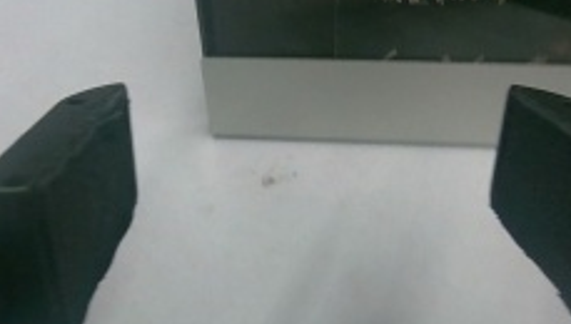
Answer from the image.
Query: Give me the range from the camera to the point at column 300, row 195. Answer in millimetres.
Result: ~159 mm
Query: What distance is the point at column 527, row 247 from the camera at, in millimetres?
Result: ~97 mm
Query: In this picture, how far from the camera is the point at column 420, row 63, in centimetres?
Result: ~14.9 cm
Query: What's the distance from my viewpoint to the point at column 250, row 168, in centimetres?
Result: ~16.6 cm
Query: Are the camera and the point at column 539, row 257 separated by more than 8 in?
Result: nope
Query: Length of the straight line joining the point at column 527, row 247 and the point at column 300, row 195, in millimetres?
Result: ~74 mm
